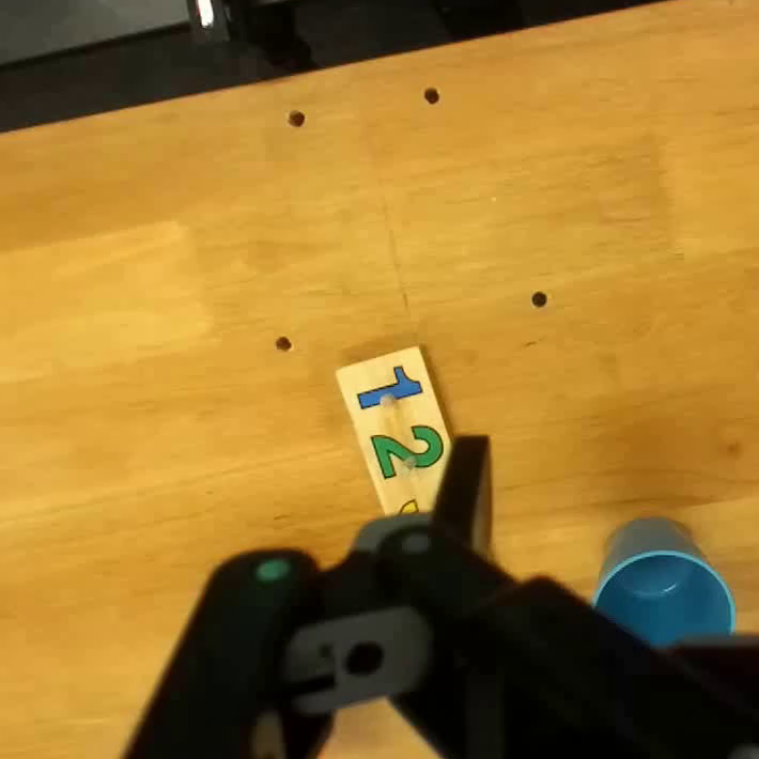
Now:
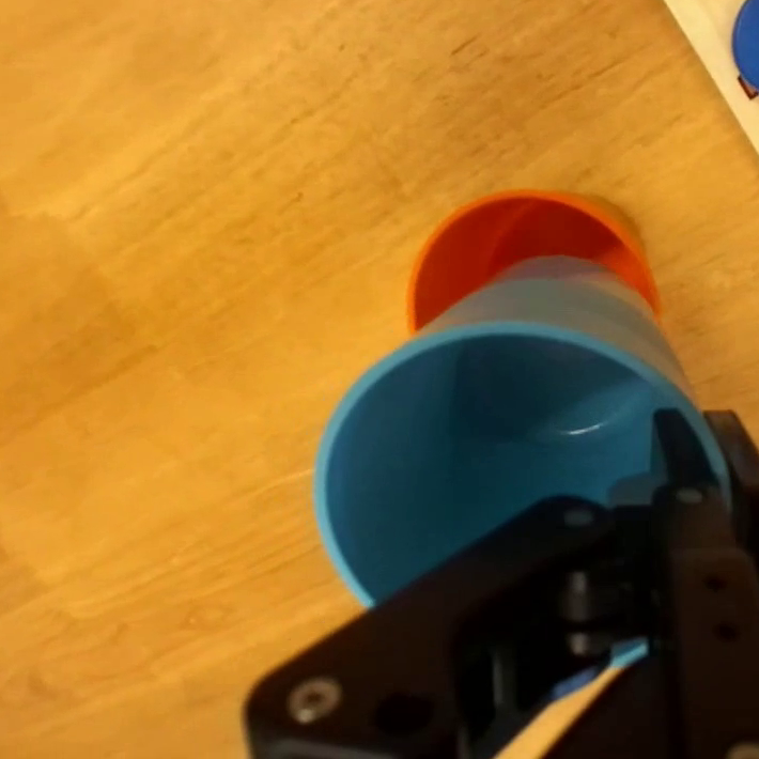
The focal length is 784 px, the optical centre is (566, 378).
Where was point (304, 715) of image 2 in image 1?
on the gripper
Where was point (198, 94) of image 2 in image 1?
[108, 485]
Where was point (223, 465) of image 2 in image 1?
[31, 700]
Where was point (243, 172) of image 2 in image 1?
[120, 535]
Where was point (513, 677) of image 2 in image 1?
on the gripper
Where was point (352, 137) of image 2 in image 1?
[198, 539]
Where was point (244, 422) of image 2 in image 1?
[58, 677]
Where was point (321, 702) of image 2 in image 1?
on the gripper
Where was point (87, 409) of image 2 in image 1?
out of view
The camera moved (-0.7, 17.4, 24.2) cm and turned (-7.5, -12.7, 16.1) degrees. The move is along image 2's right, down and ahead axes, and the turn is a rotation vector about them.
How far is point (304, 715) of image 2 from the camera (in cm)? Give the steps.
In image 1: it moves with the camera, so can't triangulate
Estimated depth ≈ 8.1 cm
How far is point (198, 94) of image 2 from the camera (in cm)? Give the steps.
In image 1: (108, 485)
Lens distortion: small
Without the rotation = (108, 485) rotated by (7.5, 12.7, -16.1) degrees = (349, 465)
Disparity in y = 465 − 94 = 371 px
Pixels from centre = 465 − 378 = 87 px
Depth = (focal length × move down − pixels from centre × move ahead) / disparity = (784 × 17.4 − 87 × 24.2) / 371 = (13641.6 − 2105.4) / 371 = 11536.2 / 371 = 31.1 cm
